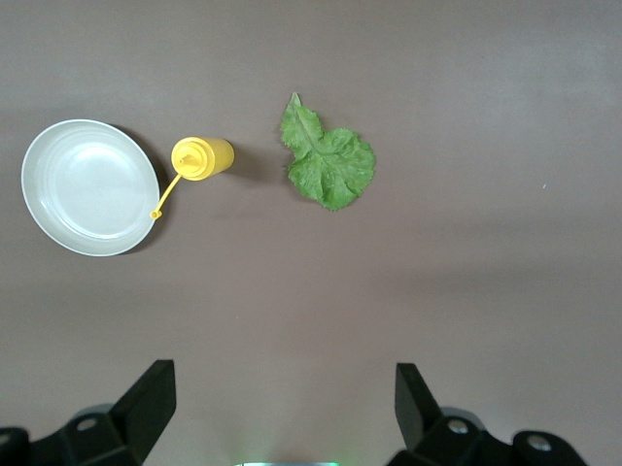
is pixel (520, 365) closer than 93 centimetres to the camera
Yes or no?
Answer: Yes
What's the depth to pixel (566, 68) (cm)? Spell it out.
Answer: Fifty-two centimetres
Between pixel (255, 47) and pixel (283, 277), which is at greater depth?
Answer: Pixel (283, 277)
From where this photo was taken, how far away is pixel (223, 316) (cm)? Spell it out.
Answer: Sixty-one centimetres
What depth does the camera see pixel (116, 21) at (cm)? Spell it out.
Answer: Fifty-one centimetres
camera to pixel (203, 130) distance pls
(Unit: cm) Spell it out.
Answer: Fifty-four centimetres
